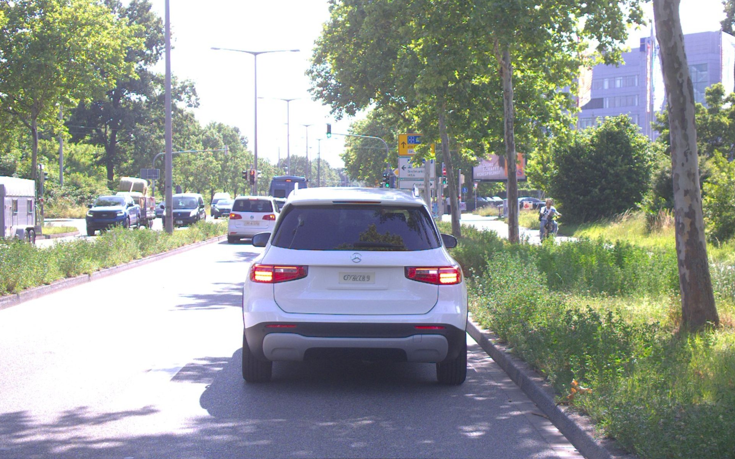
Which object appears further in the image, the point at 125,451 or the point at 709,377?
the point at 709,377

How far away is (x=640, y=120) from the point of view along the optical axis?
195 feet

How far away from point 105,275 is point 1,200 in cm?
1645

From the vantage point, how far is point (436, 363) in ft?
32.9

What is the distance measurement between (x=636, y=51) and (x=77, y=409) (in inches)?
913

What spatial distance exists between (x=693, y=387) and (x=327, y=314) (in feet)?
9.29

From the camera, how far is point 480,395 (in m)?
10.5

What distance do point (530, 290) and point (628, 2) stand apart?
511 inches

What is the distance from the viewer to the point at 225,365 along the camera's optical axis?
12075mm

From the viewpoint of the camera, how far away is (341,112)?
71552 mm

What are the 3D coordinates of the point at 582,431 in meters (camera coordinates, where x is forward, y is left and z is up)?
(8.36, -1.36, -1.27)

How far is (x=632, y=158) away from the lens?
58403 mm

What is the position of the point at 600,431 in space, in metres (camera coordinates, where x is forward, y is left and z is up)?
(8.09, -1.43, -1.24)

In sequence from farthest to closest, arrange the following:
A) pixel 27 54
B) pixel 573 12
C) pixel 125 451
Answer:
pixel 27 54, pixel 573 12, pixel 125 451

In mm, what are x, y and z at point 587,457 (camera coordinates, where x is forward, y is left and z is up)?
(7944, -1327, -1370)

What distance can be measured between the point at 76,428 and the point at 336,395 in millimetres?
2315

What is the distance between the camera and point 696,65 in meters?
13.3

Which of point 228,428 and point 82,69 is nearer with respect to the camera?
point 228,428

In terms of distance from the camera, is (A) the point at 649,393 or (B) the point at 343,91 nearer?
(A) the point at 649,393

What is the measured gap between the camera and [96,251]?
26040 mm

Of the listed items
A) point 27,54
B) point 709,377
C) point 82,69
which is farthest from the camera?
point 82,69

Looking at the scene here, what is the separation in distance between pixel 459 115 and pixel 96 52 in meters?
22.2

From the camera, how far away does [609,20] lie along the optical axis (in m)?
28.4
